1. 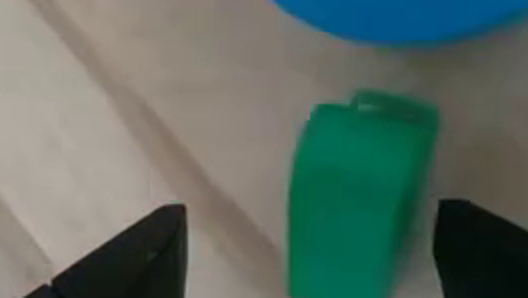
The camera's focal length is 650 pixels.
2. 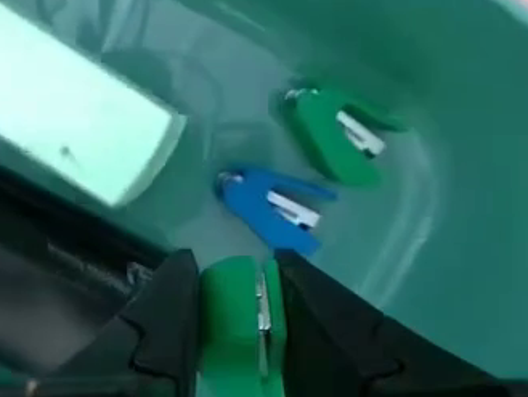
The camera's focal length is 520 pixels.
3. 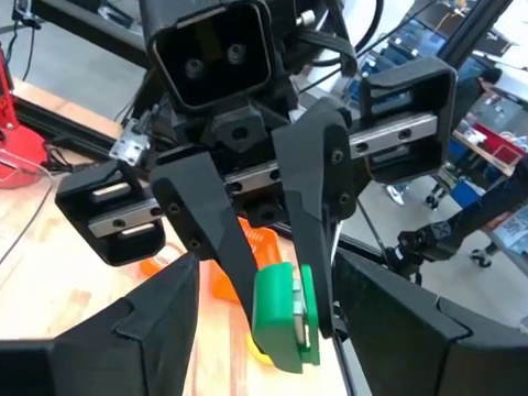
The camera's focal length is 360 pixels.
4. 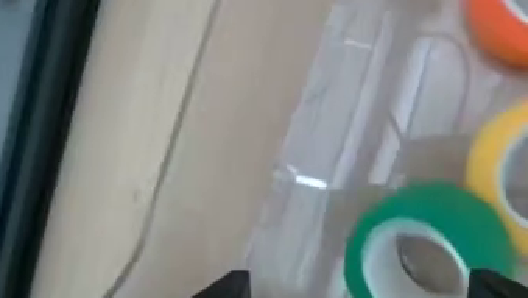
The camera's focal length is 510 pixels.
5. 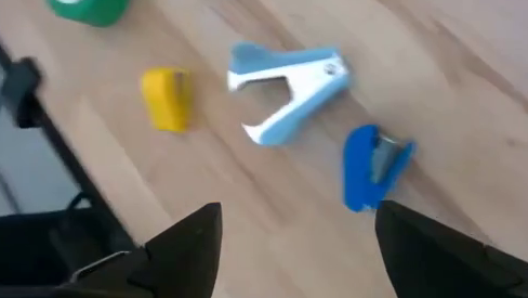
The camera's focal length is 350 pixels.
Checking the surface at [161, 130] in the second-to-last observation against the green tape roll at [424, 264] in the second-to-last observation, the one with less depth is the green tape roll at [424, 264] in the second-to-last observation.
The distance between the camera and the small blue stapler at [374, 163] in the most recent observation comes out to 0.16 metres.
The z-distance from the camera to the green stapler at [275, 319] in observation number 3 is 0.09 metres.
